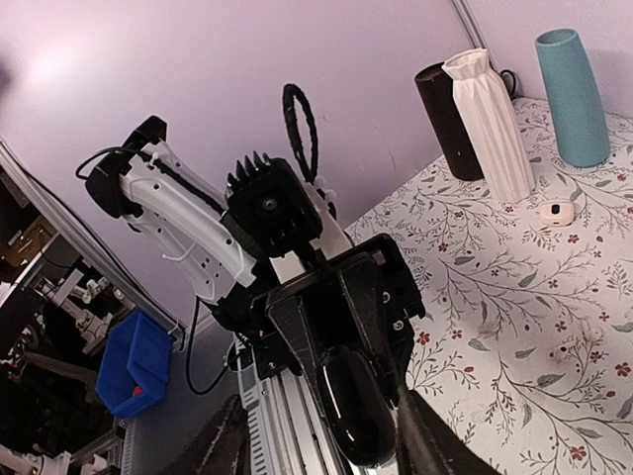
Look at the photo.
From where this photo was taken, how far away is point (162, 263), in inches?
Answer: about 28.2 inches
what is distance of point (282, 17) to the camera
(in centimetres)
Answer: about 57.5 centimetres
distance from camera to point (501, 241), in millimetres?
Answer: about 448 millimetres
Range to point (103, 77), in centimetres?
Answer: about 52.3 centimetres
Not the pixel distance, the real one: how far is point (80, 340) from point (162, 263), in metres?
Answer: about 0.833 metres
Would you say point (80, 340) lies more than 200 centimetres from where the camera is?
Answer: no
